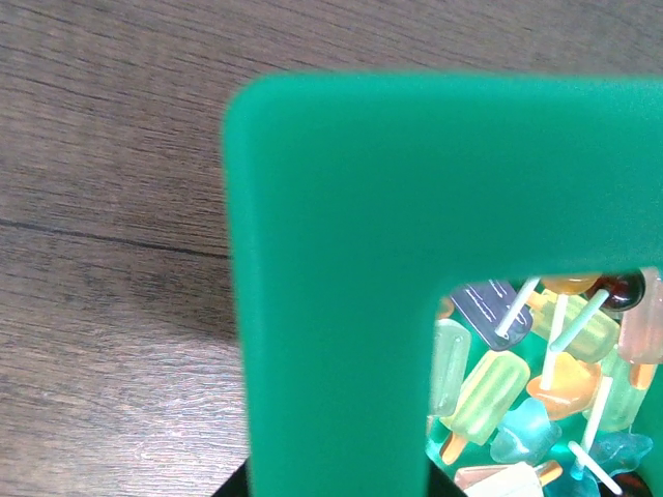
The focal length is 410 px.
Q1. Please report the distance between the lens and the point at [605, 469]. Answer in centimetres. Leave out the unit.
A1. 12.1

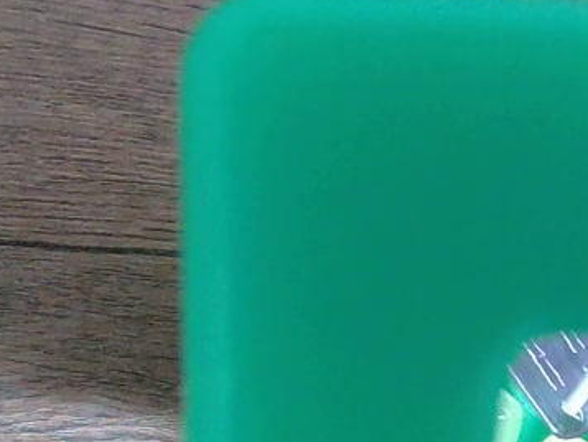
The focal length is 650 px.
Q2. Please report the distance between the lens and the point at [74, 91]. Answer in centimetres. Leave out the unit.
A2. 8.9

